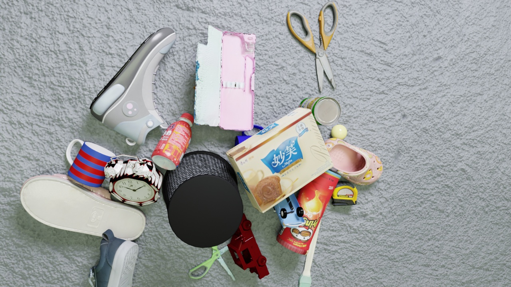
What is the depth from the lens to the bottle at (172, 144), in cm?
82.8
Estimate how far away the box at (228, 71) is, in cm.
84.0
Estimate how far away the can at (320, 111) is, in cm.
87.6
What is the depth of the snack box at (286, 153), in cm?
82.2
